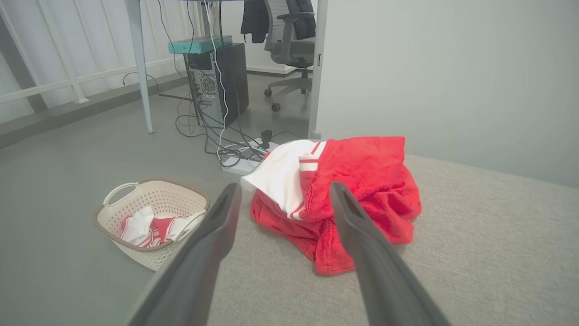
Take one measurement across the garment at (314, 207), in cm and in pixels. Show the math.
True size ~ 19.5 cm
Edges: (258, 223), (413, 180)
Size in the image = sqrt((413 - 258)**2 + (223 - 180)**2) = 161 px
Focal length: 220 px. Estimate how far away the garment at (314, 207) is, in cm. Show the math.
Depth = focal length * true size / size in the image = 220 * 19.5 / 161 = 26.6 cm
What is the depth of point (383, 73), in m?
0.628
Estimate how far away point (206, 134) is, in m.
1.411
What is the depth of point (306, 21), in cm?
142.2
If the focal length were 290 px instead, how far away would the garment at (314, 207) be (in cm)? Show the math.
Depth = focal length * true size / size in the image = 290 * 19.5 / 161 = 35.1 cm
